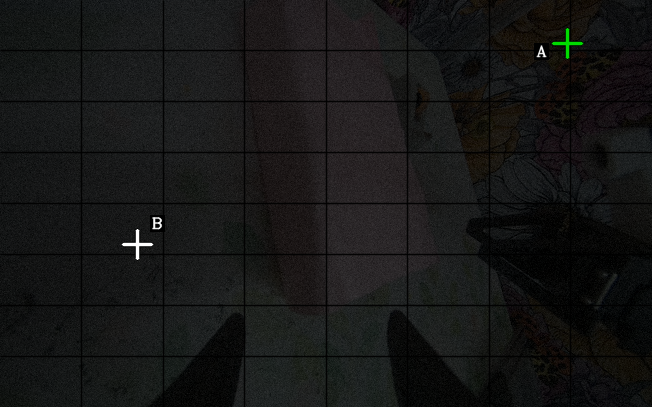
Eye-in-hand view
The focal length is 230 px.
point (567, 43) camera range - 521 mm
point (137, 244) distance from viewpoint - 153 mm
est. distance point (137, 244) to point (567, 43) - 857 mm
